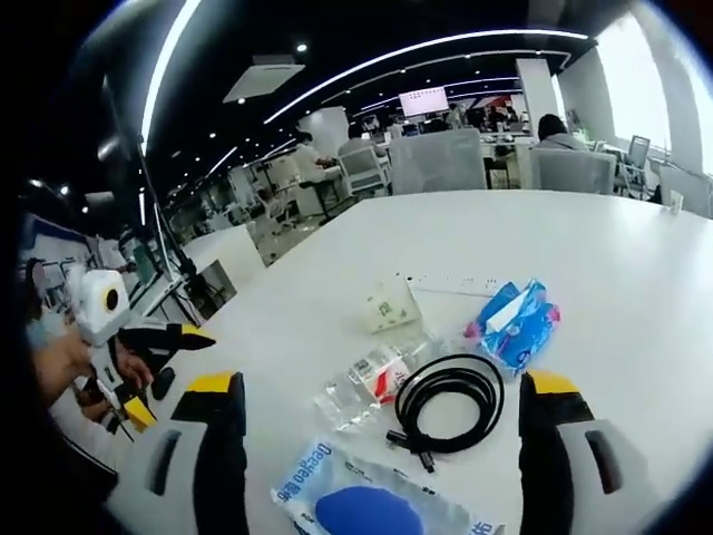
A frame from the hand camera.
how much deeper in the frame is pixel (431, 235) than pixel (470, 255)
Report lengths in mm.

131 mm.

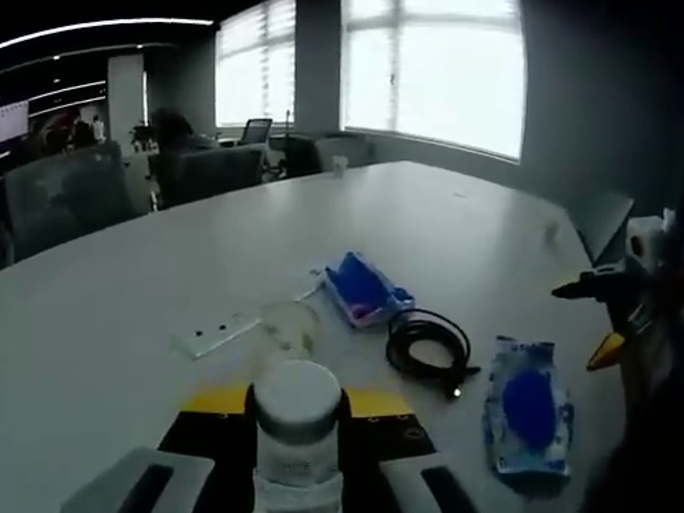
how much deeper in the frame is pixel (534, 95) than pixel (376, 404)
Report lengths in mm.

1551 mm.

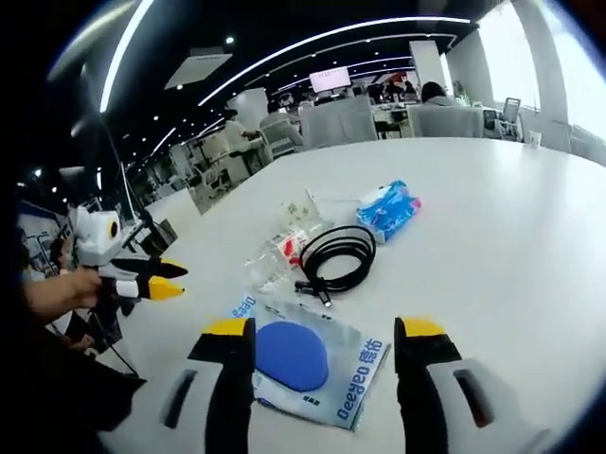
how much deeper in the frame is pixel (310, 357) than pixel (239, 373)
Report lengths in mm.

130 mm.

